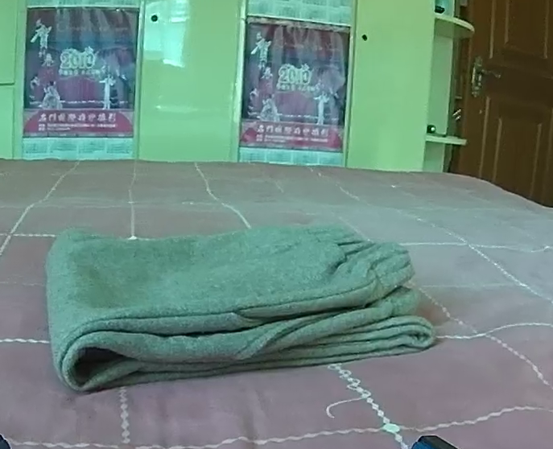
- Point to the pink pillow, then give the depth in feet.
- Not in frame
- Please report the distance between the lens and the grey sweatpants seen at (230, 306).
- 1.3 ft
